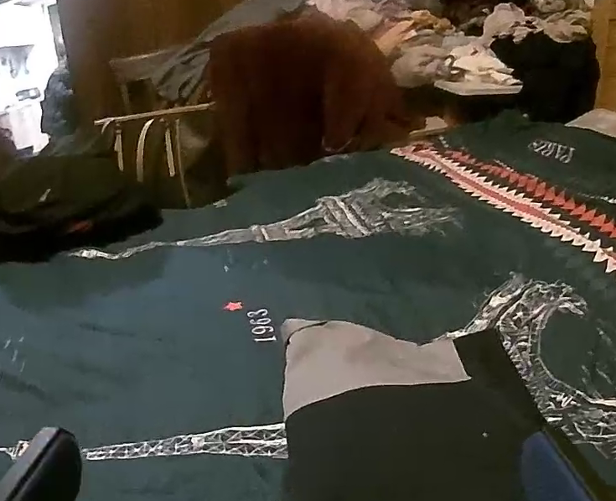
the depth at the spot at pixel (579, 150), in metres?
1.097 metres
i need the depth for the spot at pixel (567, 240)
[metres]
0.792 metres
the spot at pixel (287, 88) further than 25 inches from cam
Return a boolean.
True
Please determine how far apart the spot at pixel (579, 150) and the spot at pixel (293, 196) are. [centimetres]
70.1 centimetres
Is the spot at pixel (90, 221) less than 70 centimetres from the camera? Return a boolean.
False
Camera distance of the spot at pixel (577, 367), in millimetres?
529 millimetres
